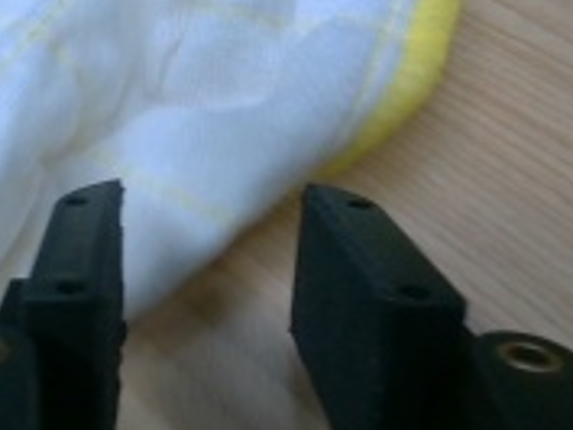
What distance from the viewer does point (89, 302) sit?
0.068 metres

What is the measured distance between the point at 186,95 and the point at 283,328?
1.67 inches

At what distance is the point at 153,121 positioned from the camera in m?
0.112

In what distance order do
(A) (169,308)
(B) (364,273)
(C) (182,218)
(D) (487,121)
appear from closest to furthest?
(B) (364,273), (C) (182,218), (A) (169,308), (D) (487,121)

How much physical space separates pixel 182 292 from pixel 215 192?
1.18 inches

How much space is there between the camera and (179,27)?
13.1 cm

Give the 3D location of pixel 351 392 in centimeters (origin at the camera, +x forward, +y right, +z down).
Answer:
(8.1, 0.7, 2.0)

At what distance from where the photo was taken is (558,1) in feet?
0.528

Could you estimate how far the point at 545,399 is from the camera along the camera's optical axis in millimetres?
67

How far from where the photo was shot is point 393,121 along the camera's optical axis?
0.132 metres

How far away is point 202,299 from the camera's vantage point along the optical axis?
124mm

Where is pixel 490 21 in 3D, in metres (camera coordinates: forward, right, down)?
(0.158, 0.041, -0.041)

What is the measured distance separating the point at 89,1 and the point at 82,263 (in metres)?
0.064

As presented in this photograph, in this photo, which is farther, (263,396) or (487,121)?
(487,121)

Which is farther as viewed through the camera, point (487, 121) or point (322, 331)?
point (487, 121)

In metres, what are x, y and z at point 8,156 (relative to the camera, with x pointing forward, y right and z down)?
(0.093, -0.039, -0.008)

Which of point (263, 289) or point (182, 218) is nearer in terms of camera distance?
point (182, 218)

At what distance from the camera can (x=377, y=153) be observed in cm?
14.0

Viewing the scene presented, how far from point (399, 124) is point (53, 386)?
0.093m

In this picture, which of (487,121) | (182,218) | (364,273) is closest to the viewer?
(364,273)

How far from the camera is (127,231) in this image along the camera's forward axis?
0.098 m

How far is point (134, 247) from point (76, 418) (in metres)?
0.031

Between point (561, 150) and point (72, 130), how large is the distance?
9.0 centimetres
